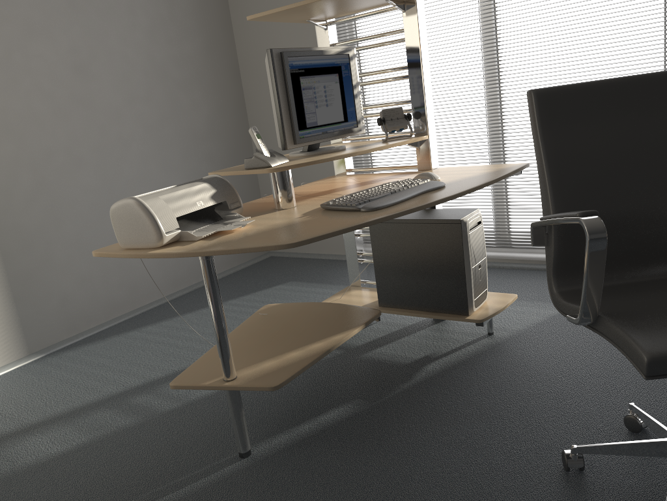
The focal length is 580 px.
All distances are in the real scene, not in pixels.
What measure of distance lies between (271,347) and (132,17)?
8.05 ft

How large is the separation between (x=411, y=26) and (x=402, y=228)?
869mm

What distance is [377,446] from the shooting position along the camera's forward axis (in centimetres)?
187

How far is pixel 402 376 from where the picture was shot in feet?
7.57

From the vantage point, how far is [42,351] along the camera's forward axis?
10.1ft

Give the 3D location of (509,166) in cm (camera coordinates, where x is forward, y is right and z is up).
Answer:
(239, 73, 35)

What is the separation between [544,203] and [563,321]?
3.96ft

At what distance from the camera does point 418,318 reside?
113 inches

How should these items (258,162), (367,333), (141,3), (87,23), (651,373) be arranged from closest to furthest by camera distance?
(651,373), (258,162), (367,333), (87,23), (141,3)

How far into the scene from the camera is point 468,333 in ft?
8.60

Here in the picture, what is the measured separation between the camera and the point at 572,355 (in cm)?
228

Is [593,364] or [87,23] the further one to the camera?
[87,23]

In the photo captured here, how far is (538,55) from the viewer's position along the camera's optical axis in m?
3.21

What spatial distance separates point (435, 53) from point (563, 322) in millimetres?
1748

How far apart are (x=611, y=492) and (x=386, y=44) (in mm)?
1967

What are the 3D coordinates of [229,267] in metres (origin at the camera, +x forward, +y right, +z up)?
(4.19, -0.75, -0.12)

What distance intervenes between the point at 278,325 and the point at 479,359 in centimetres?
83

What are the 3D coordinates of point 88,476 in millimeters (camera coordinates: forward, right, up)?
(1924, -815, -752)

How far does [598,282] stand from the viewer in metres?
1.26

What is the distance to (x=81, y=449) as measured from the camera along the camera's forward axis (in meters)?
2.10

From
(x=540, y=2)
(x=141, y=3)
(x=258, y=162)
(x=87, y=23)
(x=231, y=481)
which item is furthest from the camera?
(x=141, y=3)

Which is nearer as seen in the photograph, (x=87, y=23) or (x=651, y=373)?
(x=651, y=373)
